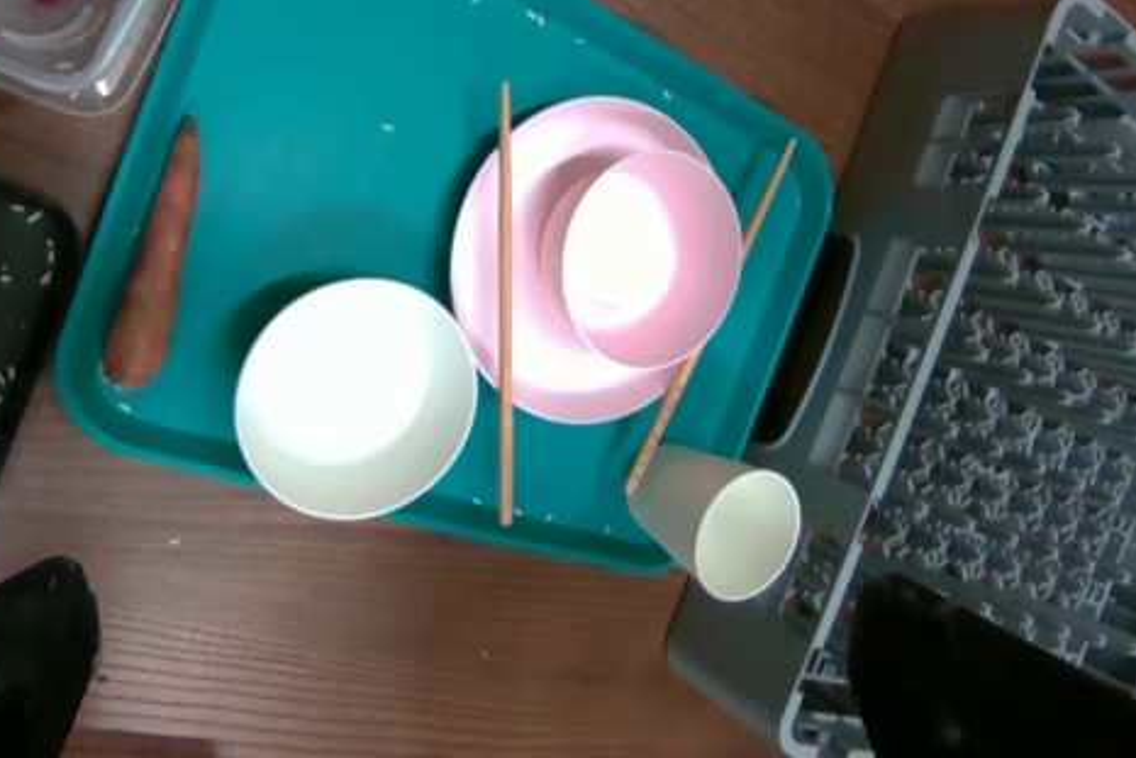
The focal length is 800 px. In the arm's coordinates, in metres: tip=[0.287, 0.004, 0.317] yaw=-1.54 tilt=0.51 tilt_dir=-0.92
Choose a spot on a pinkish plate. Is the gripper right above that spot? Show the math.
Pinkish plate: at (588, 132)
Where the gripper would land: (199, 287)
Error right in the image ≈ 0.209 m
Error up in the image ≈ 0.081 m
Image right, in the arm's axes = (cos(yaw), sin(yaw)) = (cos(-1.54), sin(-1.54)) = (0.031, -1.000)
Image up, in the arm's axes = (-sin(yaw), cos(yaw)) = (1.000, 0.031)
Move = error right · image right + error up · image up = 0.209 · (0.031, -1.000) + 0.081 · (1.000, 0.031) = (0.087, -0.206) m
New position = tip + move = (0.287, 0.004) + (0.087, -0.206) = (0.374, -0.202) m
Length of the move = √(0.087² + (-0.206)²) = 0.224 m
Lined up (within 0.02 m)? 0.224 ≥ 0.02, so no
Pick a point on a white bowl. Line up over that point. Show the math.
White bowl: at (357, 393)
Where the gripper would land: (199, 287)
Error right in the image ≈ 0.073 m
Error up in the image ≈ -0.055 m
Image right, in the arm's axes = (cos(yaw), sin(yaw)) = (cos(-1.54), sin(-1.54)) = (0.031, -1.000)
Image up, in the arm's axes = (-sin(yaw), cos(yaw)) = (1.000, 0.031)
Move = error right · image right + error up · image up = 0.073 · (0.031, -1.000) + (-0.055) · (1.000, 0.031) = (-0.053, -0.075) m
New position = tip + move = (0.287, 0.004) + (-0.053, -0.075) = (0.234, -0.071) m
Length of the move = √((-0.053)² + (-0.075)²) = 0.092 m
Already lined up (within 0.02 m)? 0.092 ≥ 0.02, so no
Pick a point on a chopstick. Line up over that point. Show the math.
Chopstick: at (664, 417)
Where the gripper would land: (199, 287)
Error right in the image ≈ 0.259 m
Error up in the image ≈ -0.086 m
Image right, in the arm's axes = (cos(yaw), sin(yaw)) = (cos(-1.54), sin(-1.54)) = (0.031, -1.000)
Image up, in the arm's axes = (-sin(yaw), cos(yaw)) = (1.000, 0.031)
Move = error right · image right + error up · image up = 0.259 · (0.031, -1.000) + (-0.086) · (1.000, 0.031) = (-0.078, -0.262) m
New position = tip + move = (0.287, 0.004) + (-0.078, -0.262) = (0.209, -0.258) m
Length of the move = √((-0.078)² + (-0.262)²) = 0.273 m
Already lined up (within 0.02 m)? 0.273 ≥ 0.02, so no
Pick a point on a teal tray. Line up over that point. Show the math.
Teal tray: at (362, 18)
Where the gripper would land: (199, 287)
Error right in the image ≈ 0.083 m
Error up in the image ≈ 0.133 m
Image right, in the arm's axes = (cos(yaw), sin(yaw)) = (cos(-1.54), sin(-1.54)) = (0.031, -1.000)
Image up, in the arm's axes = (-sin(yaw), cos(yaw)) = (1.000, 0.031)
Move = error right · image right + error up · image up = 0.083 · (0.031, -1.000) + 0.133 · (1.000, 0.031) = (0.136, -0.079) m
New position = tip + move = (0.287, 0.004) + (0.136, -0.079) = (0.423, -0.075) m
Length of the move = √(0.136² + (-0.079)²) = 0.157 m
Already lined up (within 0.02 m)? 0.157 ≥ 0.02, so no
